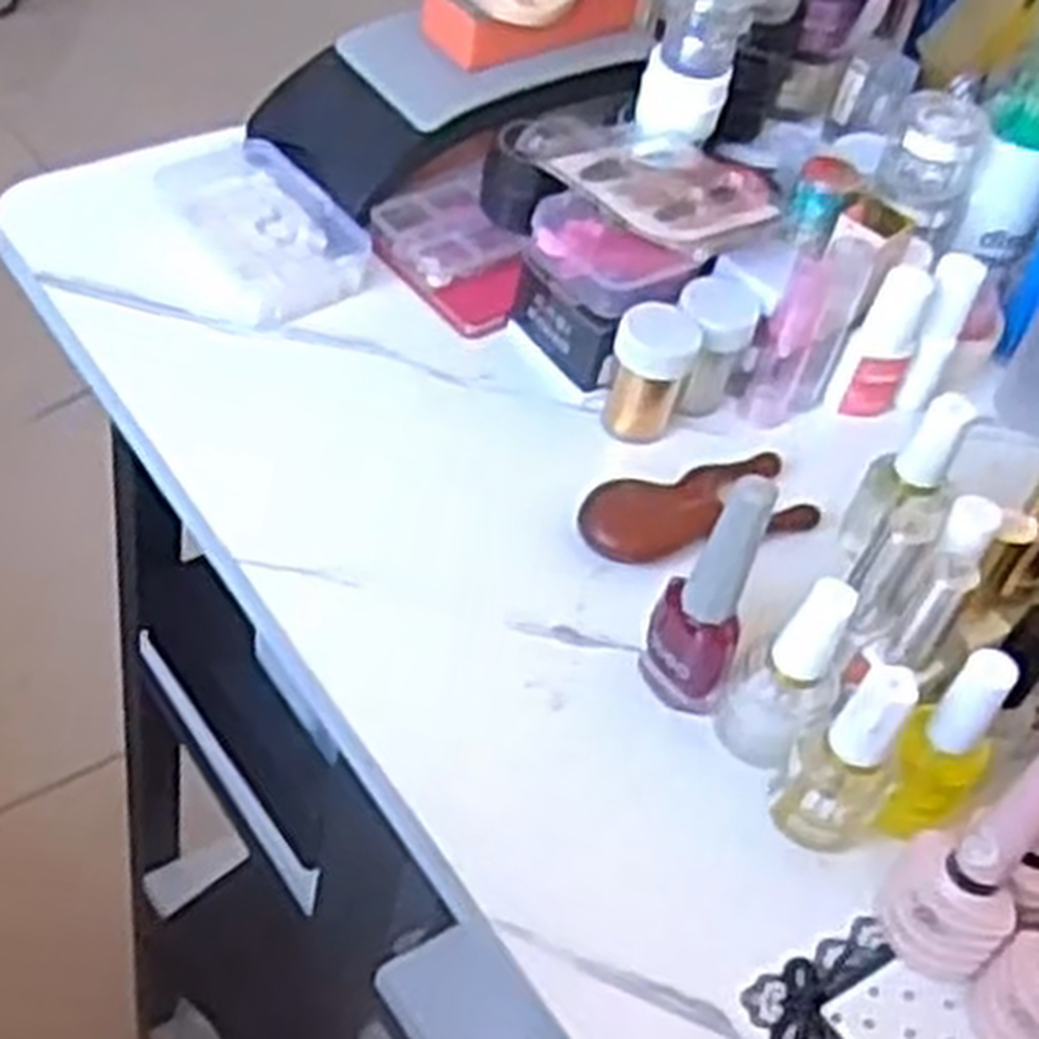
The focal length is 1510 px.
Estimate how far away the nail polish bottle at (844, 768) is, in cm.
45.6
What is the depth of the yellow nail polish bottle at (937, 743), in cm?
45.7
